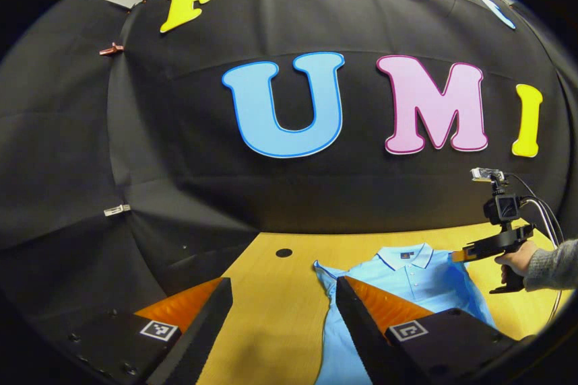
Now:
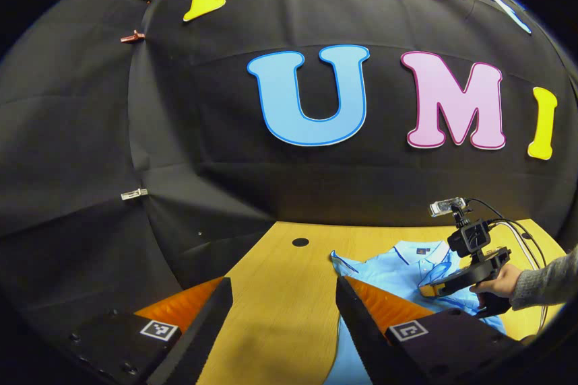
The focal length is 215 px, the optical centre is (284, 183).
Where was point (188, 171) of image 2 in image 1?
[169, 185]
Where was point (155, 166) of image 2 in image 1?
[137, 182]
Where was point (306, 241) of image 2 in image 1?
[290, 251]
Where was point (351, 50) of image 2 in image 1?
[325, 58]
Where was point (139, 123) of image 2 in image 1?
[119, 138]
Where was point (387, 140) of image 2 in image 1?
[365, 148]
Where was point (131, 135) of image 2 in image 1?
[111, 151]
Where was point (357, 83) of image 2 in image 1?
[332, 91]
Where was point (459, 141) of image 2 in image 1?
[439, 145]
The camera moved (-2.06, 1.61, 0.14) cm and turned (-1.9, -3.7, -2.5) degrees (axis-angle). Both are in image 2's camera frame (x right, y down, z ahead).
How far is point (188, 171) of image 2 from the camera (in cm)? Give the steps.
In image 1: (169, 185)
Lens distortion: too large to triangulate
Depth by eye: about 69.2 cm
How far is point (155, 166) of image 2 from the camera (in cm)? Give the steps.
In image 1: (137, 182)
Lens distortion: too large to triangulate
Depth by eye: about 62.8 cm
